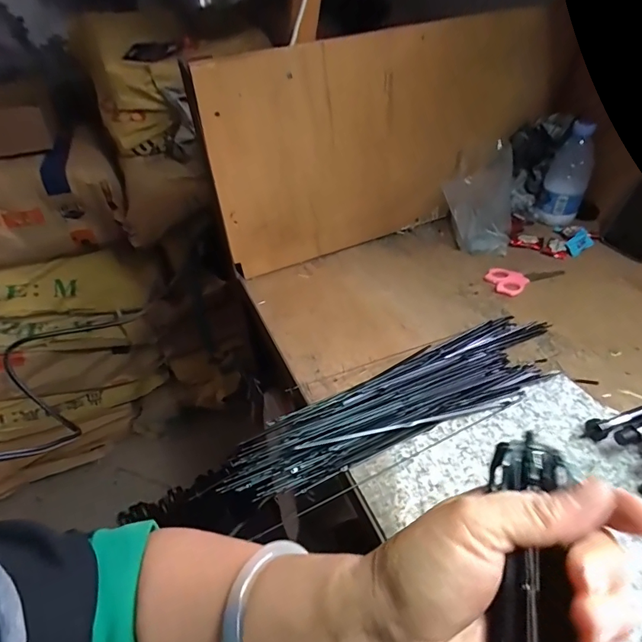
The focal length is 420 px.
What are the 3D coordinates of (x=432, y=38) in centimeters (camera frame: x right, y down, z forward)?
(14.2, -36.2, 54.0)

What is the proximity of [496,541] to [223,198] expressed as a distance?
0.508 meters

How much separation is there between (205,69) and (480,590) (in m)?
0.490

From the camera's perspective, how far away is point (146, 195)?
96.9 centimetres

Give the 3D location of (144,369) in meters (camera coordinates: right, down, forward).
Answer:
(-0.535, 0.148, 1.275)

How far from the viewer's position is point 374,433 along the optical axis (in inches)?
15.74

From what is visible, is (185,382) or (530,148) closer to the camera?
(530,148)

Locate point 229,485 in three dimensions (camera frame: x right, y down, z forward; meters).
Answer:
(-0.081, 0.145, 0.372)

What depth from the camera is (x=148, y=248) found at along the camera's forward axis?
101.3 cm

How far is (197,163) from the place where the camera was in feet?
3.032

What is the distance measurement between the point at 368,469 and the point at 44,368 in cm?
109.7

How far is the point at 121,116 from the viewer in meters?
0.902

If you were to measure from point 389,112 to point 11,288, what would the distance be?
898 millimetres

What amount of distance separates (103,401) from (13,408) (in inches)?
8.84

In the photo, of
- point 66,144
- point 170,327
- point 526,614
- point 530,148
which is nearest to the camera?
point 526,614

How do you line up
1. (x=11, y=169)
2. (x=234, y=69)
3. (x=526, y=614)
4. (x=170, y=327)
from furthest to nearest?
1. (x=170, y=327)
2. (x=11, y=169)
3. (x=234, y=69)
4. (x=526, y=614)

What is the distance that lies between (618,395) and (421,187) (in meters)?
0.432

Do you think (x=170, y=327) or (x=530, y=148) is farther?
(x=170, y=327)

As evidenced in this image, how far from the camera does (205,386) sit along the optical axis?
4.340 ft

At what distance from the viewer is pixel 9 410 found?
46.55 inches

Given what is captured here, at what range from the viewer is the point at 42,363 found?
113.2 cm

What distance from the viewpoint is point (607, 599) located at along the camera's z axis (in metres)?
0.148

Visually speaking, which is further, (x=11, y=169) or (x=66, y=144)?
(x=66, y=144)
